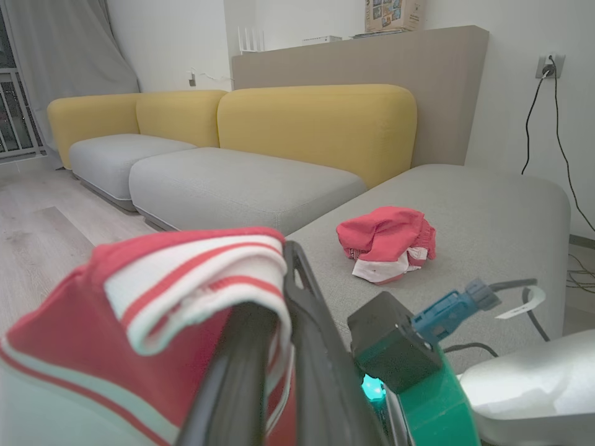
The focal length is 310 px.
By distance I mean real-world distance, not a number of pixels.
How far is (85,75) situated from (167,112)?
1.372 meters

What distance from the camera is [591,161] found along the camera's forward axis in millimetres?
1192

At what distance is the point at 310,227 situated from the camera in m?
0.761

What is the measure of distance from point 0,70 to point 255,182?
323.0 cm

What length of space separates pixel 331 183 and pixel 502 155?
877mm

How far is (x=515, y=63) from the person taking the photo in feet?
4.084

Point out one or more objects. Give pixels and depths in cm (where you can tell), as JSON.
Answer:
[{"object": "grey-green seat", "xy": [470, 204], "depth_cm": 84.9}, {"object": "cloth", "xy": [153, 292]}]

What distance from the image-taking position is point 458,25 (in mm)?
1329

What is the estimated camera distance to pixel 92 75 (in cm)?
283.4

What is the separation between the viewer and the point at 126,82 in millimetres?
3002

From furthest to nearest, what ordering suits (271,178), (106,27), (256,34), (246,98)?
(106,27) → (256,34) → (246,98) → (271,178)

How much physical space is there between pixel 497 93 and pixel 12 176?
3804 millimetres

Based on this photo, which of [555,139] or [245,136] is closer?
[555,139]

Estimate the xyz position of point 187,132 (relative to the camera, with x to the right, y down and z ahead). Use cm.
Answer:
(-77.9, -64.3, 209.7)

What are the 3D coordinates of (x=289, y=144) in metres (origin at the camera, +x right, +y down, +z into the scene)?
(-0.042, -0.404, 1.545)

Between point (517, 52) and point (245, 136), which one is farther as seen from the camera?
point (245, 136)

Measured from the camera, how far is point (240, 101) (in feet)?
5.681

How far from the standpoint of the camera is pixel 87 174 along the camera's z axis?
2016mm
